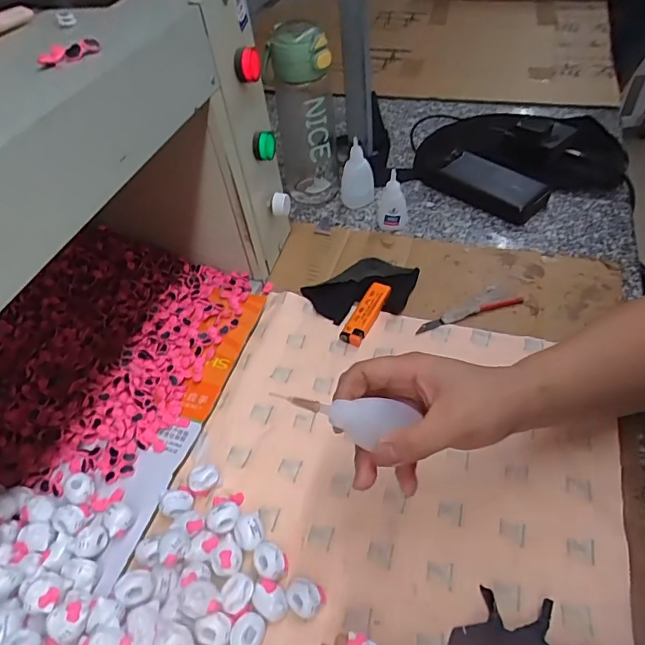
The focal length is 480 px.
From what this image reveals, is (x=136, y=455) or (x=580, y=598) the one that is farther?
(x=136, y=455)

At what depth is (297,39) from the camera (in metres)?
0.503

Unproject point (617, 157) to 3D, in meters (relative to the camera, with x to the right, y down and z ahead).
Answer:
(0.388, -0.217, 0.632)

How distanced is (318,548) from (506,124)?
0.611 meters

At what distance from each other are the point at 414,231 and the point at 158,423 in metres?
0.373

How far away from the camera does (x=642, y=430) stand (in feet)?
1.309

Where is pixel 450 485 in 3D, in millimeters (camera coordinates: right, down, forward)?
(102, 129, 380)

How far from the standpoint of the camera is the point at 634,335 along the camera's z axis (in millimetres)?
341

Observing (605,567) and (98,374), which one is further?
(98,374)

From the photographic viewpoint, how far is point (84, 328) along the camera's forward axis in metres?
0.498

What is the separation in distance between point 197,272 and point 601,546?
449mm

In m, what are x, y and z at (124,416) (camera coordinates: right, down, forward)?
(-0.176, 0.083, 0.427)

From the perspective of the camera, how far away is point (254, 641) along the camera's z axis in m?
0.310

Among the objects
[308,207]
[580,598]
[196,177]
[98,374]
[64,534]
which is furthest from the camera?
[308,207]

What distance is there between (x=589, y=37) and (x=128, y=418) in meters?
0.976

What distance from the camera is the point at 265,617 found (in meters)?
0.321

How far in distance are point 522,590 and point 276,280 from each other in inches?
14.62

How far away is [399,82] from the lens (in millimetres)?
840

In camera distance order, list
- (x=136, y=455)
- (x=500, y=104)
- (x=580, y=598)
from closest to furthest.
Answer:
1. (x=580, y=598)
2. (x=136, y=455)
3. (x=500, y=104)

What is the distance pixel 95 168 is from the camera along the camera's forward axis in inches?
11.98

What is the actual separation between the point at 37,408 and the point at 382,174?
0.501 m

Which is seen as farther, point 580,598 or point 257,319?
point 257,319

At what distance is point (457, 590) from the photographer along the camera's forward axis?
0.332 meters
